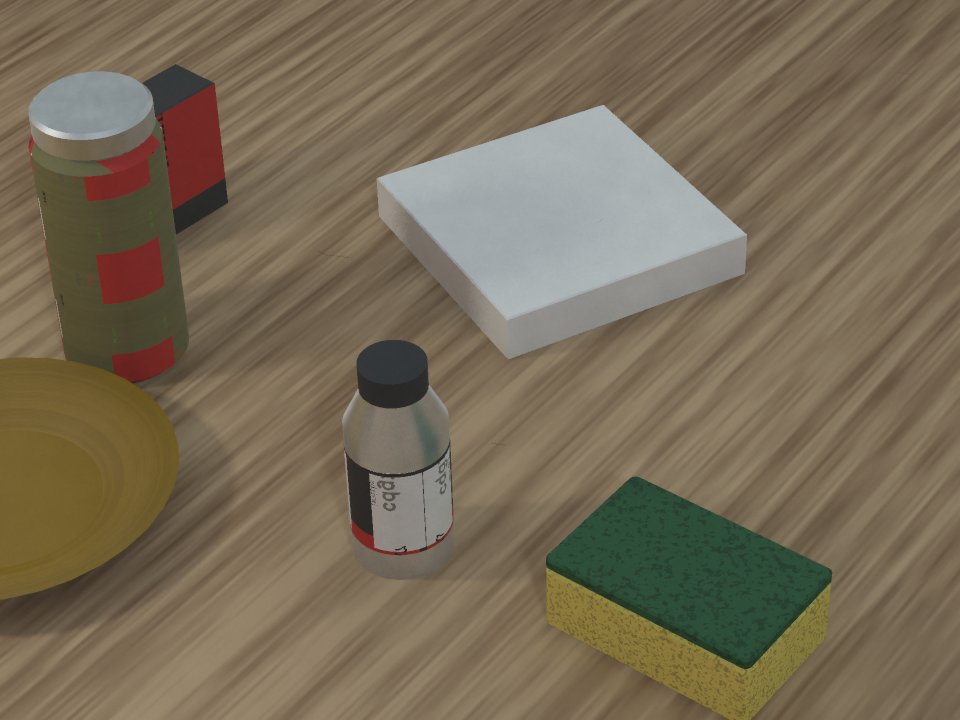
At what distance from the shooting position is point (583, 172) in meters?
1.238

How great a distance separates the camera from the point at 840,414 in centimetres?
112.0

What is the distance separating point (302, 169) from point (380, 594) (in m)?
0.336

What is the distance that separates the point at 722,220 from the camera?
1.201m

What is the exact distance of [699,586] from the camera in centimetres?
97.6

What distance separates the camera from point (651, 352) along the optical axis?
1.160m

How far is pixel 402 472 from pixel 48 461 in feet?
0.644

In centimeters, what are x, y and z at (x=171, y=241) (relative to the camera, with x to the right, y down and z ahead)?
(-14.6, -5.6, 112.0)

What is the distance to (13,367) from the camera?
3.724ft

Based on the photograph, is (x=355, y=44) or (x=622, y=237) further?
(x=355, y=44)

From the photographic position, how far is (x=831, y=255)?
121.9cm

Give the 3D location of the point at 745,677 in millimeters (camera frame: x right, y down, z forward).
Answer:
(107, 127, 949)

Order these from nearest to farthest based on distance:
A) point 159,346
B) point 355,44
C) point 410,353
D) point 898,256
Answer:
point 410,353 < point 159,346 < point 898,256 < point 355,44

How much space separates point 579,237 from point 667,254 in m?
0.046

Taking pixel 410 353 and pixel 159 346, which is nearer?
pixel 410 353

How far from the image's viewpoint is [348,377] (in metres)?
1.151

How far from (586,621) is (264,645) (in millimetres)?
138

